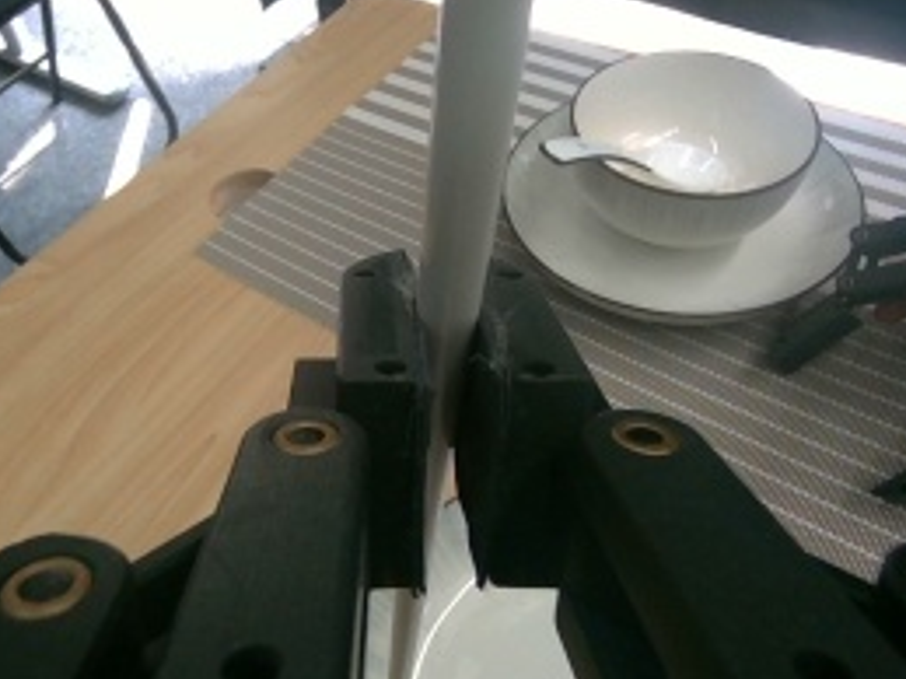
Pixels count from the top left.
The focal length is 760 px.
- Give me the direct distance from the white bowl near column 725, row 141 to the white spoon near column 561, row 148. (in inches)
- 4.5 inches
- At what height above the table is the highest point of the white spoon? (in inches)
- 3.6 inches
